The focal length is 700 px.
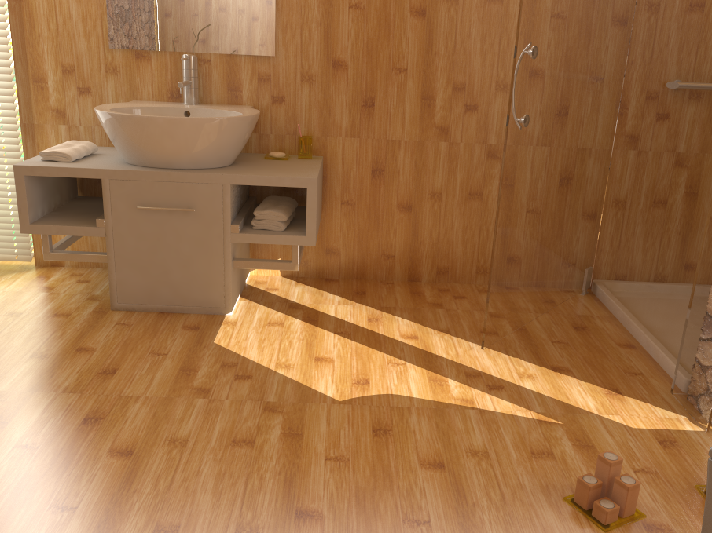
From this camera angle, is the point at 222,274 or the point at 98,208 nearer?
the point at 222,274

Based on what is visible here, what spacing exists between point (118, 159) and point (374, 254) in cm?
119

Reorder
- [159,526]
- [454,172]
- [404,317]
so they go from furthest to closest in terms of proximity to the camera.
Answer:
[454,172] → [404,317] → [159,526]

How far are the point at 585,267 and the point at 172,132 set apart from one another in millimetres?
1870

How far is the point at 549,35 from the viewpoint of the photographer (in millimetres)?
2340

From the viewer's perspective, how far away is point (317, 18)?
2.90 meters

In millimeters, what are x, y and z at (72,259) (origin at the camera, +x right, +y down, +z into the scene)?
(-1115, -28, 2738)

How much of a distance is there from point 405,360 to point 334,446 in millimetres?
604

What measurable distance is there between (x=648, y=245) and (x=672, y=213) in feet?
0.57

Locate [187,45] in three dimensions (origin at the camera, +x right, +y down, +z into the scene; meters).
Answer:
(-0.71, -0.93, 2.93)

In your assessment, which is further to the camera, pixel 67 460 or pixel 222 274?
pixel 222 274

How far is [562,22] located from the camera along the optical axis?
239cm

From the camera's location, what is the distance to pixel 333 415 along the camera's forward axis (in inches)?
82.2

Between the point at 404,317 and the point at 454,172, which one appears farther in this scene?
the point at 454,172

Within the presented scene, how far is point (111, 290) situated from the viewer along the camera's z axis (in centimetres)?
275

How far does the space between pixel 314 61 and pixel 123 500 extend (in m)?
1.96

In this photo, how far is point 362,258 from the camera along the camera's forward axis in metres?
3.23

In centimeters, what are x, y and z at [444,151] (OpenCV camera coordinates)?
(39, -51, 307)

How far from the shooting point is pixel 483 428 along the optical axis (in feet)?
6.75

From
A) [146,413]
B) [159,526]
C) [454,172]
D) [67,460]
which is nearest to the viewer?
[159,526]

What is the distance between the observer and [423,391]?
226 cm

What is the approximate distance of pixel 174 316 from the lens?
9.01 ft

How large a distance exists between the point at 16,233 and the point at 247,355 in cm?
147
